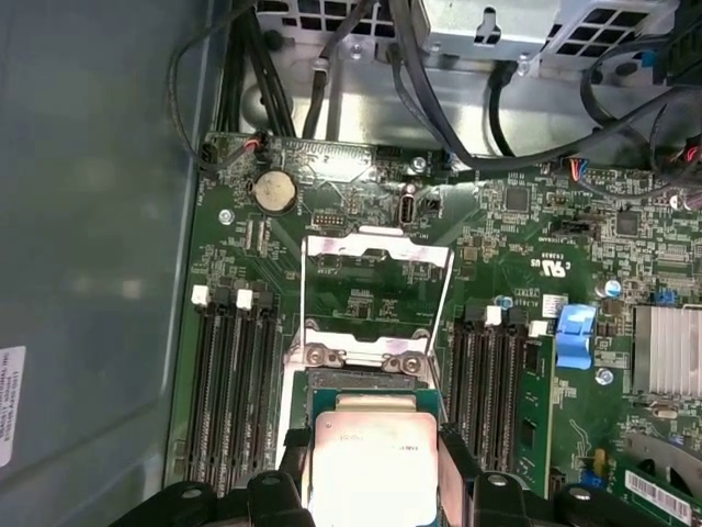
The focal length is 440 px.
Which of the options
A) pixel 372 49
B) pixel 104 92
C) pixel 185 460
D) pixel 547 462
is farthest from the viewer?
pixel 372 49

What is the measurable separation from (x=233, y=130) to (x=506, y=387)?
19.4 centimetres

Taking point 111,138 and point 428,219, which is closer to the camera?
point 111,138

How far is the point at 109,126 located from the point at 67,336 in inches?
2.62

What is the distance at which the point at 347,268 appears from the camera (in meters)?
0.22

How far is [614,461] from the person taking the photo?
192 mm

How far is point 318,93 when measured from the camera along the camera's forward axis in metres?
0.24

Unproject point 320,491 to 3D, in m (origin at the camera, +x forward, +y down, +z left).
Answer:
(0.143, 0.074, 0.009)

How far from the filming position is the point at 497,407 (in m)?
0.21

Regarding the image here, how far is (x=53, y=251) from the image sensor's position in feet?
0.38

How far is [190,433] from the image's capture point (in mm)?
206

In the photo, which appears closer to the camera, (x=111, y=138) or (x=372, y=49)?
(x=111, y=138)

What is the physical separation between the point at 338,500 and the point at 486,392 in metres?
0.10

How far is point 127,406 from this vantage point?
0.559 ft

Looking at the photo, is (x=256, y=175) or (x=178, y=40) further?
(x=256, y=175)

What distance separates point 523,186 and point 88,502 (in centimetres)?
23.0

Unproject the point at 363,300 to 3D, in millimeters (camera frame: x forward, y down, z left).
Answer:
(216, 16, -7)

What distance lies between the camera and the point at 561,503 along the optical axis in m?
0.10

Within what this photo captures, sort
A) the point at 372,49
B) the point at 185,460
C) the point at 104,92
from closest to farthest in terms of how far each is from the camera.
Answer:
the point at 104,92 < the point at 185,460 < the point at 372,49

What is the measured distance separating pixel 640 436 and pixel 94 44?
24.6 centimetres

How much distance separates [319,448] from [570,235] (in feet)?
0.54

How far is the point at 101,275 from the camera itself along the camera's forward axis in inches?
5.63

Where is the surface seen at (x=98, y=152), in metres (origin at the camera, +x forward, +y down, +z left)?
(0.133, -0.036, 0.077)
